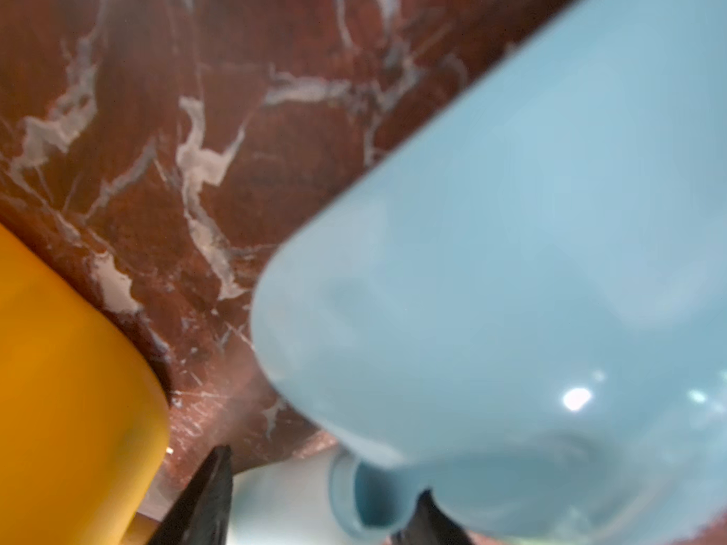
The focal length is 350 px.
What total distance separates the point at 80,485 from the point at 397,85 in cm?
10.1

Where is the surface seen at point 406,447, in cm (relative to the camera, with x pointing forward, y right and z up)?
(7.8, 0.8, -3.4)

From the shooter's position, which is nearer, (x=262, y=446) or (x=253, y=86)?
(x=253, y=86)

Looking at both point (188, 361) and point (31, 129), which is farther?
point (188, 361)

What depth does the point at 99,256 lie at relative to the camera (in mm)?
85

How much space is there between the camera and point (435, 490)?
0.082m

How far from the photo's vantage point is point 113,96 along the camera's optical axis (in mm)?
60

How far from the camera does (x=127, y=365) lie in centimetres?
9.2

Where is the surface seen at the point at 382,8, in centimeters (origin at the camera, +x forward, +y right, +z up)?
(4.7, 0.2, 3.3)

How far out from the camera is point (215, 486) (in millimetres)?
76

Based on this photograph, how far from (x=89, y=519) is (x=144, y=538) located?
99 millimetres

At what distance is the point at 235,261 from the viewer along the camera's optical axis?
0.077 metres

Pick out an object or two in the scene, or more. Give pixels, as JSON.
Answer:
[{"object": "pale blue shovel", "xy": [579, 214]}]

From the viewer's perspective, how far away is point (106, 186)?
0.237 ft

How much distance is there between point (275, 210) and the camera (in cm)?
6.7

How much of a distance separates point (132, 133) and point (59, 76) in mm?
17

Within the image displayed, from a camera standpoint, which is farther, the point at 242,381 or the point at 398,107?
the point at 242,381
